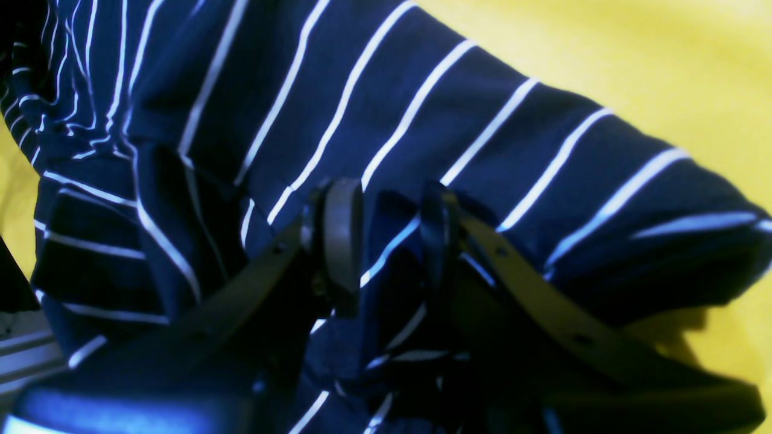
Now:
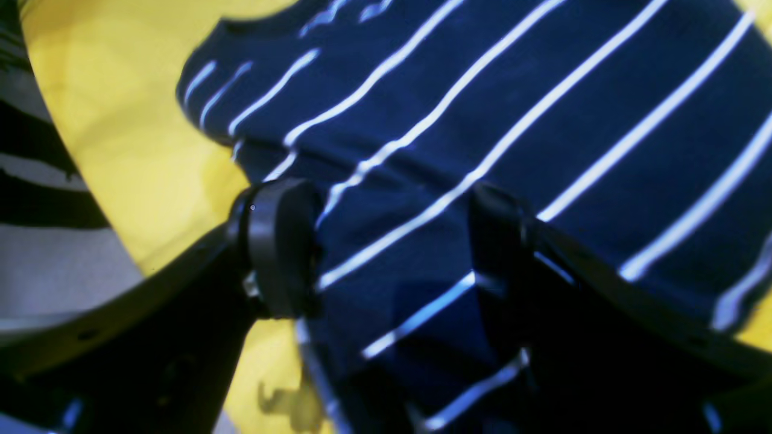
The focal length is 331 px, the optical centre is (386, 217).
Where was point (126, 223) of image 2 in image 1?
[25, 257]
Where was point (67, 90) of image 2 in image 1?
out of view
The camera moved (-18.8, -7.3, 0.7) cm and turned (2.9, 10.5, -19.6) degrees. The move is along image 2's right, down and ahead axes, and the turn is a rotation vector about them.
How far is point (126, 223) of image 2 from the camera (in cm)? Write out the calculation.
In image 1: (25, 257)
Lens distortion: too large to triangulate
Depth ≈ 21.8 cm
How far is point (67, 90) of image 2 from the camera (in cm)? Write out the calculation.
In image 1: out of view, so can't triangulate
Depth ≈ 24.2 cm
